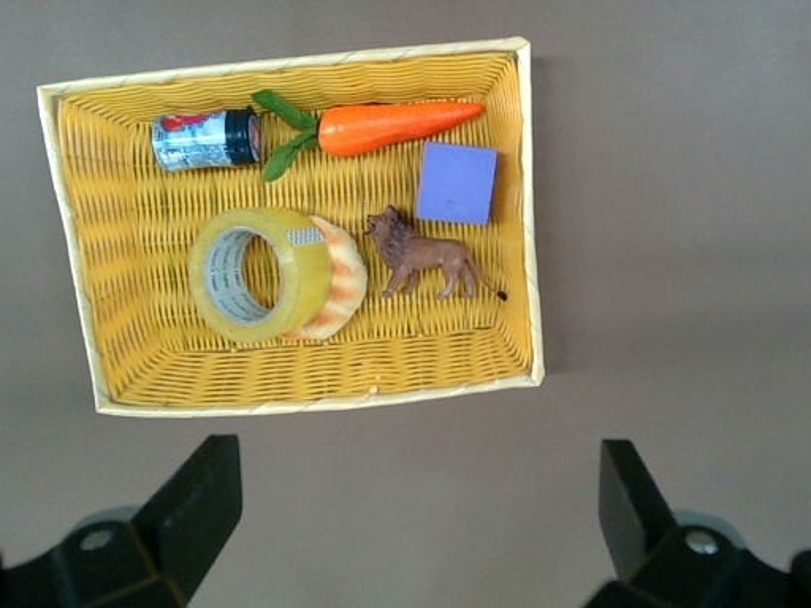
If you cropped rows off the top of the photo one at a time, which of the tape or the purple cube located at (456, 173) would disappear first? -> The purple cube.
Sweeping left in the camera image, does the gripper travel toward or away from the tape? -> Toward.
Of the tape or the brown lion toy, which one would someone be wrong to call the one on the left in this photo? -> The brown lion toy.
